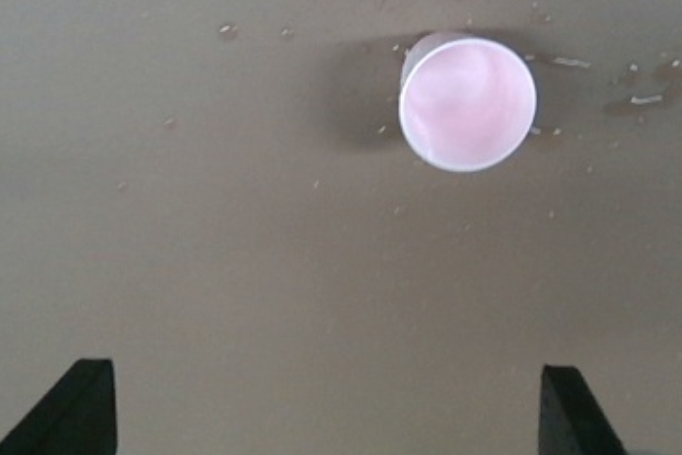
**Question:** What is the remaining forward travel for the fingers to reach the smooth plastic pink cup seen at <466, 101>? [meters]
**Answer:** 0.284 m more.

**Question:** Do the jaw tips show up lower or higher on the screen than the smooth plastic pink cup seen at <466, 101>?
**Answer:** In the photo, the jaw tips appear lower than the smooth plastic pink cup seen at <466, 101>.

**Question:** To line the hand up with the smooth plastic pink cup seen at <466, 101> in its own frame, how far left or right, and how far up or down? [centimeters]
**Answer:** Move the gripper 6.6 cm right and 5.7 cm up.

